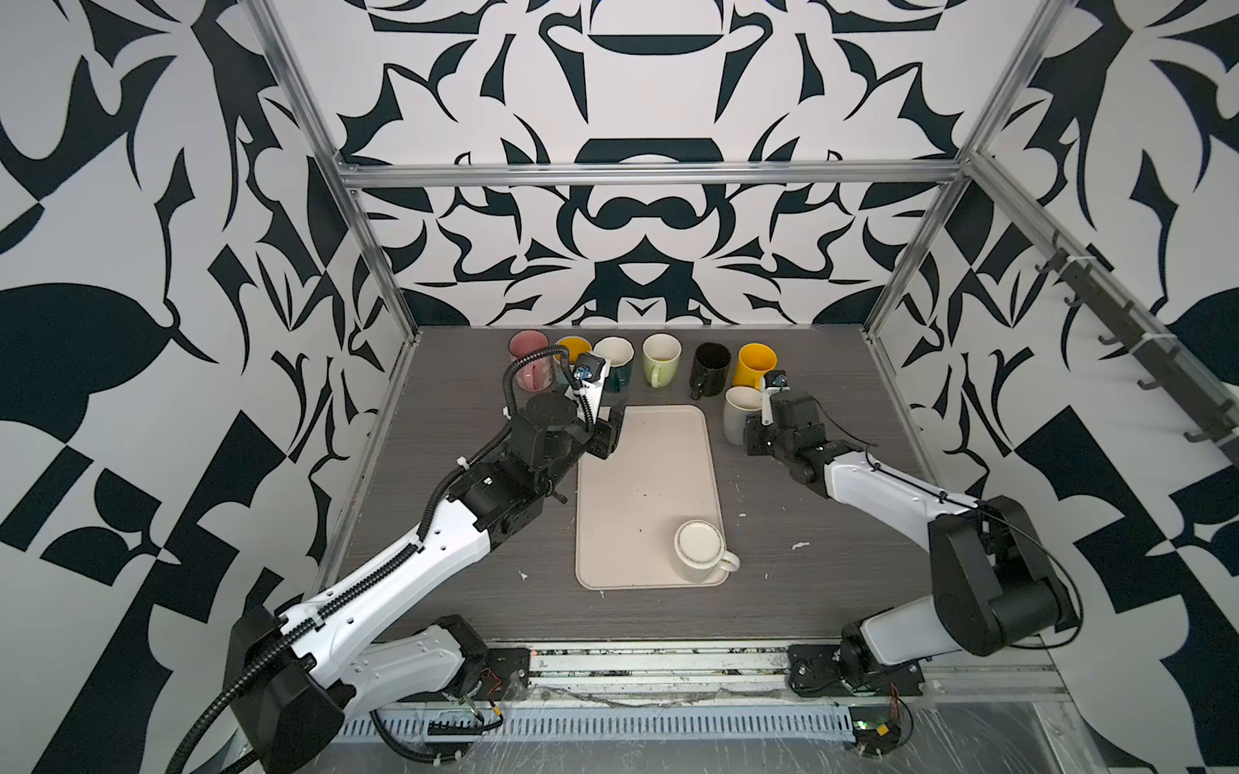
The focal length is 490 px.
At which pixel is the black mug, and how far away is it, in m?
(710, 366), 1.041 m
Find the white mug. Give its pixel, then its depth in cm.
(701, 551), 80.0 cm
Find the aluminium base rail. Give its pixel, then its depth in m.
(592, 676), 0.760 m
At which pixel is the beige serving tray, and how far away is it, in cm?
(631, 506), 93.2 cm
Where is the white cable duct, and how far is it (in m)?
(761, 724), 0.716 m
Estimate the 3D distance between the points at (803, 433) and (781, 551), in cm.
28.5
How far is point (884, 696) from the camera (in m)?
0.731
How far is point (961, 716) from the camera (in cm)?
71.8
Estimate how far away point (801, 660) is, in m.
0.758
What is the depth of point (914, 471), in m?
0.997
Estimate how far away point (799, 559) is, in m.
0.874
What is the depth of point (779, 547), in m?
0.881
